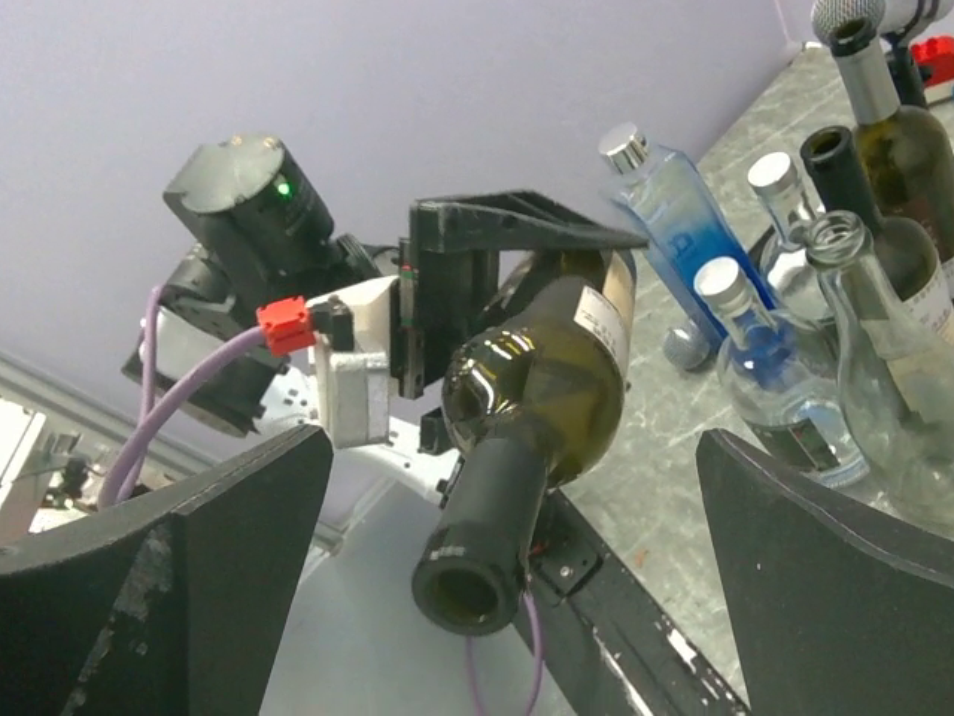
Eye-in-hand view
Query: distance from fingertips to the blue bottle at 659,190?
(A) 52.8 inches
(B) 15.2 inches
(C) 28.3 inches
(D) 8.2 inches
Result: (B)
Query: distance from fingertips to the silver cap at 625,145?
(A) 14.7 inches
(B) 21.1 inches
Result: (A)
